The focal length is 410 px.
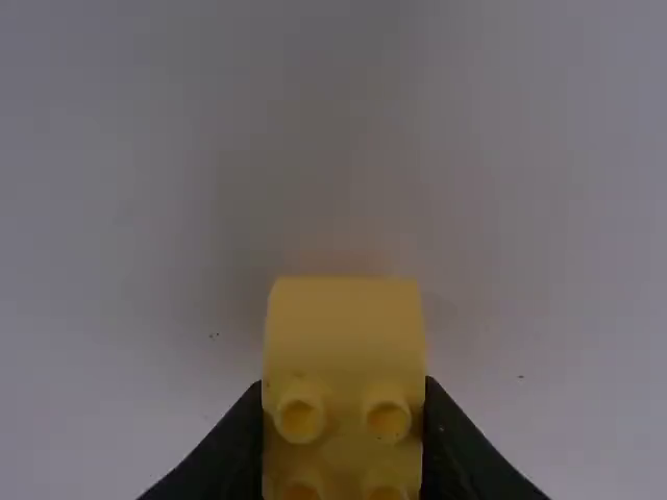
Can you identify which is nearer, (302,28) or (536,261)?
(302,28)

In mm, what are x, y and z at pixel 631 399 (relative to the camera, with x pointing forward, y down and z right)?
(135, 49, 97)

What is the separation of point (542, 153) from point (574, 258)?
0.032 metres

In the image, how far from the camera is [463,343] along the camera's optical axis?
11.9 cm

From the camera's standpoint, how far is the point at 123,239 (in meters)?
0.098

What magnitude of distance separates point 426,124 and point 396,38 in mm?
19

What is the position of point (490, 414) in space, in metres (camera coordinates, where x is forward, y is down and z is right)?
(0.133, 0.053, 0.049)

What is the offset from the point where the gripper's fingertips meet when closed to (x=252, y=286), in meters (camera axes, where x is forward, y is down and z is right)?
(0.011, -0.026, -0.024)

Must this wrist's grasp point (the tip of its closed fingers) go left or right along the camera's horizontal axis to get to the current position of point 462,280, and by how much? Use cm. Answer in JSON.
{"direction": "right", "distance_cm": 3.2}

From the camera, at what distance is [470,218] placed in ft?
0.332

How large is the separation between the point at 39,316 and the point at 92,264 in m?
0.023

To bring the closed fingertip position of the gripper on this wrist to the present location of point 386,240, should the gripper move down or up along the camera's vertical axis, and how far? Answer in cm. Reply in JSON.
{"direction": "up", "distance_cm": 3.8}

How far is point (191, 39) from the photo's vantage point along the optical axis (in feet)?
0.262

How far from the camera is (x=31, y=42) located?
78mm

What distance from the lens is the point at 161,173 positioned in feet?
0.299

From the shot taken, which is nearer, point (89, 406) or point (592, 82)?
point (592, 82)

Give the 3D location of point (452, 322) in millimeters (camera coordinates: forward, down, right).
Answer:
(115, 19, 31)

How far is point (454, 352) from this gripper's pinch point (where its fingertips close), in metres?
0.042

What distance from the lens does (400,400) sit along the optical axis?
0.076 meters

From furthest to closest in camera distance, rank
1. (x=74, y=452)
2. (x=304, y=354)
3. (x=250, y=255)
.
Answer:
(x=74, y=452) > (x=250, y=255) > (x=304, y=354)

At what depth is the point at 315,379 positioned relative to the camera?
0.259 ft

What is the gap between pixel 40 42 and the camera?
7.8cm

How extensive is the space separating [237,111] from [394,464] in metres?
0.079

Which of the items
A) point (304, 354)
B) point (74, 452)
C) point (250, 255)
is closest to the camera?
point (304, 354)

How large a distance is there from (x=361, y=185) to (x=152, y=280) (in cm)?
5.8
